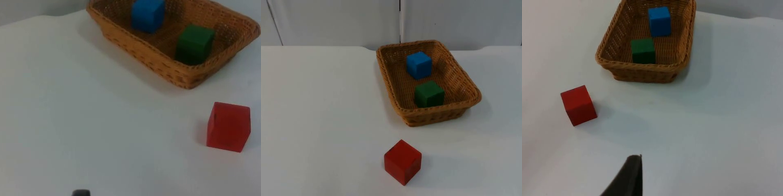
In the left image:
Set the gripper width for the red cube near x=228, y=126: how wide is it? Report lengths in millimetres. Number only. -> 62
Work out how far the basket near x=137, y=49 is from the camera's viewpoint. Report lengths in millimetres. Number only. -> 567
